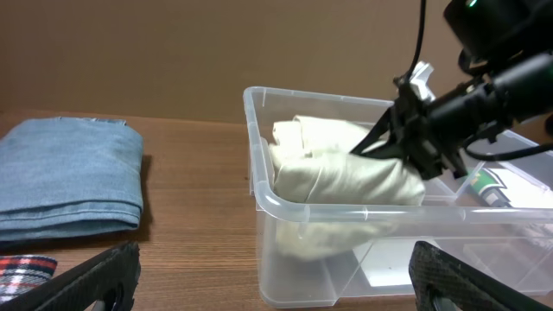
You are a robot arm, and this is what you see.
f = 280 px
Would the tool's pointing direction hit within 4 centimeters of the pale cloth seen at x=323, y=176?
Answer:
no
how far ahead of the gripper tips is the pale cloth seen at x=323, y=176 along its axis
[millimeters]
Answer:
170 millimeters
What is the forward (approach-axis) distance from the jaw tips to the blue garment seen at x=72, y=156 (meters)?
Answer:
0.23 meters
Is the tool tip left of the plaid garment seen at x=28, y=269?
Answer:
no
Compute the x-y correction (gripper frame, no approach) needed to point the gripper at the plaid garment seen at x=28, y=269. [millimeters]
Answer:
left by 190 millimeters, then down by 99 millimeters
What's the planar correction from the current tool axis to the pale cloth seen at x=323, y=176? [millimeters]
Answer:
right by 45 millimeters, then down by 68 millimeters
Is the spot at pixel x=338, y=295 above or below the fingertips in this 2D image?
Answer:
below
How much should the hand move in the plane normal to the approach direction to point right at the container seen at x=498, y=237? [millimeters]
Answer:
right by 190 millimeters, then down by 95 millimeters
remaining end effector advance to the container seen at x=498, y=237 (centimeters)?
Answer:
11 centimeters
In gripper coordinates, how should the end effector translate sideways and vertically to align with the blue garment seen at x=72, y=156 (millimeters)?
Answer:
left by 251 millimeters, then down by 77 millimeters
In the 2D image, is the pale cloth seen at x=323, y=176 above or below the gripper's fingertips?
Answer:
above
